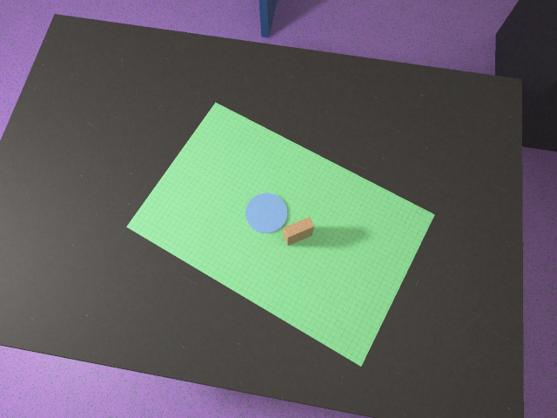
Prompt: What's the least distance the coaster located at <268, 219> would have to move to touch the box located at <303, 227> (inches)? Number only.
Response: 0.7

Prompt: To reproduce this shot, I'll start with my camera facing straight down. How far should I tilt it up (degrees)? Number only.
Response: 18

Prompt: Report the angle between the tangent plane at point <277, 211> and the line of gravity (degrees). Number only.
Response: 90

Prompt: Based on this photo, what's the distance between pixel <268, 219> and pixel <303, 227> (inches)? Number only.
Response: 4.2

